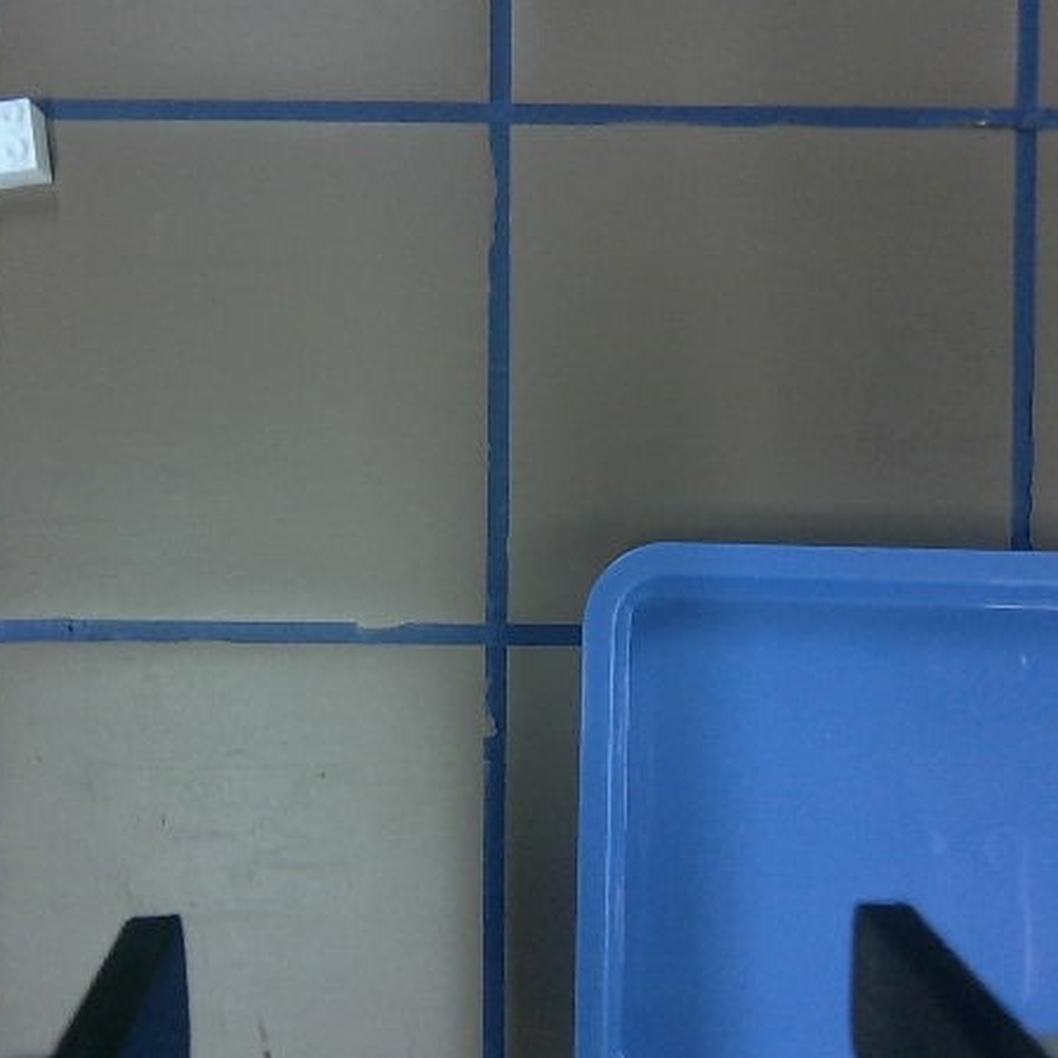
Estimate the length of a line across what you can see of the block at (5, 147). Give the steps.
Actual size ≈ 3.6 cm
Edge pixels: (0, 101), (10, 187)
Apparent size = sqrt((10 - 0)^2 + (187 - 101)^2) = 87 px
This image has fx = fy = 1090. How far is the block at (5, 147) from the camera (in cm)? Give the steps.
Depth = focal length * actual size / apparent size = 1090 * 3.6 / 87 = 45.1 cm
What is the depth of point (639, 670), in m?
0.497
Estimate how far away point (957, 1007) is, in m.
0.118
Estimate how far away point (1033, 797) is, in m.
0.497
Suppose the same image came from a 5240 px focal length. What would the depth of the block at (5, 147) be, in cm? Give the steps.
Depth = focal length * actual size / apparent size = 5240 * 3.6 / 87 = 216.8 cm
